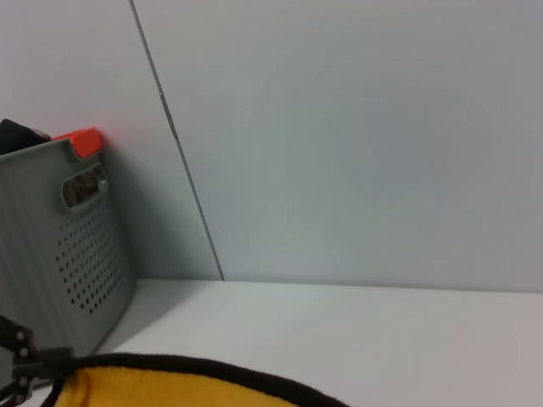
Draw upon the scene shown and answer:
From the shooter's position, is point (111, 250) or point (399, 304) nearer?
point (399, 304)

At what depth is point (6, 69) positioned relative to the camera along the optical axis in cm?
67.6

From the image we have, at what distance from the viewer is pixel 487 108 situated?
431mm

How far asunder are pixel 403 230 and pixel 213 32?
0.888ft

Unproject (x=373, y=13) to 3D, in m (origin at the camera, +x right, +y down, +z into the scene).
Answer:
(0.081, -0.160, 0.434)

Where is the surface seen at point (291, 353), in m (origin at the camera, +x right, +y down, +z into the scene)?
(0.013, 0.136, 0.471)

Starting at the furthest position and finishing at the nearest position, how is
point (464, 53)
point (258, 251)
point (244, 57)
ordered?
point (258, 251) → point (244, 57) → point (464, 53)

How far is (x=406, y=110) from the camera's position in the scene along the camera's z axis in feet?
1.502

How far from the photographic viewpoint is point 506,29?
0.400 meters

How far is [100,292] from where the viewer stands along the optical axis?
571mm

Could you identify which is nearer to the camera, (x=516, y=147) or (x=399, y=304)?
(x=516, y=147)

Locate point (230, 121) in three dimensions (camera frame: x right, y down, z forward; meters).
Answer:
(-0.049, -0.088, 0.542)

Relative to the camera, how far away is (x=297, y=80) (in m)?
0.489

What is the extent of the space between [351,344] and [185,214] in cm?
26.9

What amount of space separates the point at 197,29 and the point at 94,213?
0.232m

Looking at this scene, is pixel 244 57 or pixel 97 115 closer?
pixel 244 57

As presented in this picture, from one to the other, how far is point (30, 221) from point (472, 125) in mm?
391

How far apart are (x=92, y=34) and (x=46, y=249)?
10.01 inches

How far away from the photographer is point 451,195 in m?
0.476

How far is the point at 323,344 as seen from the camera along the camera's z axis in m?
0.473

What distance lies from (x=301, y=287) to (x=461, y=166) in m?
0.234

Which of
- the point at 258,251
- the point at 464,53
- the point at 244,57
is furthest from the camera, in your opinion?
the point at 258,251

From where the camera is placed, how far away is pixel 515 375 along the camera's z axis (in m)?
0.375
